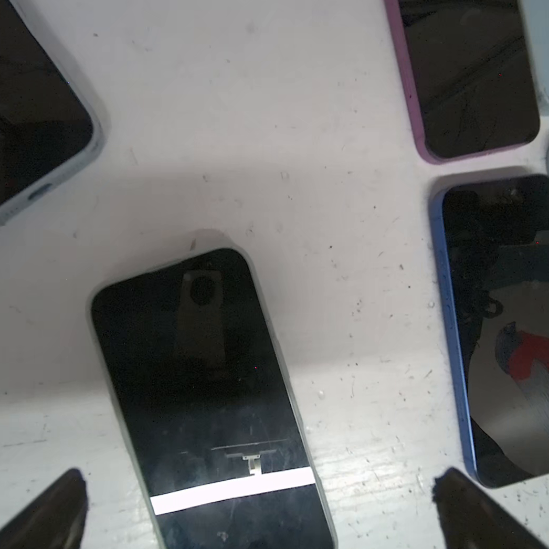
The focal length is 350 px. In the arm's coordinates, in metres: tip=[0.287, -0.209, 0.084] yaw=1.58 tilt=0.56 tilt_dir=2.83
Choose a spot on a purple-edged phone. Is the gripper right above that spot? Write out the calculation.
Purple-edged phone: pixel (452, 17)
Where the gripper would land: (232, 415)
Gap right in the image ~ 0.114 m
Gap up in the image ~ 0.186 m
Image right, in the arm's axes = (cos(yaw), sin(yaw)) = (cos(1.58), sin(1.58)) = (-0.009, 1.000)
Image up, in the arm's axes = (-sin(yaw), cos(yaw)) = (-1.000, -0.009)
Move = gap right * image right + gap up * image up = 0.114 * (-0.009, 1.000) + 0.186 * (-1.000, -0.009) = (-0.187, 0.112) m
Target = tip + move = (0.287, -0.209) + (-0.187, 0.112) = (0.100, -0.097) m
Length of the move = sqrt((-0.187)**2 + 0.112**2) = 0.218 m
Lined up (within 0.02 m)? 0.218 >= 0.02, so no
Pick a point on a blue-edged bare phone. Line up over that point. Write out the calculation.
Blue-edged bare phone: pixel (497, 220)
Where the gripper would land: (232, 415)
Gap right in the image ~ 0.137 m
Gap up in the image ~ 0.087 m
Image right, in the arm's axes = (cos(yaw), sin(yaw)) = (cos(1.58), sin(1.58)) = (-0.009, 1.000)
Image up, in the arm's axes = (-sin(yaw), cos(yaw)) = (-1.000, -0.009)
Move = gap right * image right + gap up * image up = 0.137 * (-0.009, 1.000) + 0.087 * (-1.000, -0.009) = (-0.088, 0.136) m
Target = tip + move = (0.287, -0.209) + (-0.088, 0.136) = (0.199, -0.073) m
Length of the move = sqrt((-0.088)**2 + 0.136**2) = 0.162 m
Lined up before moving (within 0.02 m)? 0.162 >= 0.02, so no
